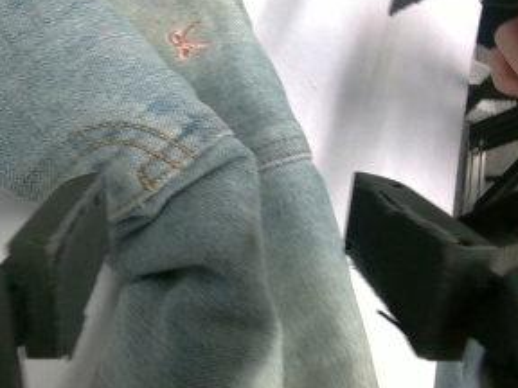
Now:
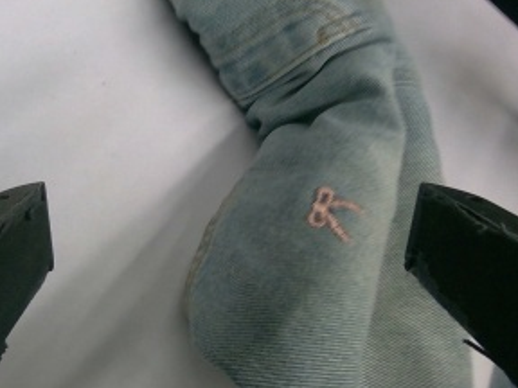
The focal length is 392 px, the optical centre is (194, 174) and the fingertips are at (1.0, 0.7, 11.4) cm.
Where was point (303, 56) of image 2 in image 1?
[128, 204]
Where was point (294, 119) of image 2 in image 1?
[144, 275]
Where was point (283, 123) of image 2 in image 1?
[133, 279]
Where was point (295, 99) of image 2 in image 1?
[139, 251]
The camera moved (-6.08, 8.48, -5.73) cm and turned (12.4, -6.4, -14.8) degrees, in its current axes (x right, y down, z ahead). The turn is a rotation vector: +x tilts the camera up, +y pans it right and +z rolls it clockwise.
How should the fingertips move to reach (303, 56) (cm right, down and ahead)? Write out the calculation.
Same point in image 1: (128, 204)
Lens distortion: small
Corrected for the turn = (128, 204) rotated by (-12.4, 6.4, 14.8) degrees = (154, 277)
Shift in y = 277 - 56 = 221 px
Pixels from centre = 277 - 174 = 103 px
Depth = (focal length × move down - pixels from centre × move ahead) / shift = (392 × 8.48 - 103 × (-5.73)) / 221 = (3324.16 - (-590.19)) / 221 = 3914.35 / 221 = 17.7 cm
Right of the camera = (x - centre x) × depth / focal length = (303 - 194) × 17.7 / 392 = 4.9 cm
Down from the camera = (y - centre y) × depth / focal length = (56 - 174) × 17.7 / 392 = -5.3 cm
Offset = (right, down, depth) - fingertips = (4.9, -5.3, 17.7) - (1.0, 0.7, 11.4) = (3.9, -6.0, 6.3) cm
Is that point where the fingertips would close? no
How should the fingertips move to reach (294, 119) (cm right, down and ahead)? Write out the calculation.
Same point in image 1: (144, 275)
Lens distortion: small
Corrected for the turn = (144, 275) rotated by (-12.4, 6.4, 14.8) degrees = (148, 357)
Shift in y = 357 - 119 = 238 px
Pixels from centre = 357 - 174 = 183 px
Depth = (focal length × move down - pixels from centre × move ahead) / shift = (392 × 8.48 - 183 × (-5.73)) / 238 = (3324.16 - (-1048.59)) / 238 = 4372.75 / 238 = 18.4 cm
Right of the camera = (x - centre x) × depth / focal length = (294 - 194) × 18.4 / 392 = 4.7 cm
Down from the camera = (y - centre y) × depth / focal length = (119 - 174) × 18.4 / 392 = -2.6 cm
Offset = (right, down, depth) - fingertips = (4.7, -2.6, 18.4) - (1.0, 0.7, 11.4) = (3.7, -3.3, 7.0) cm
Is that point where the fingertips would close? no
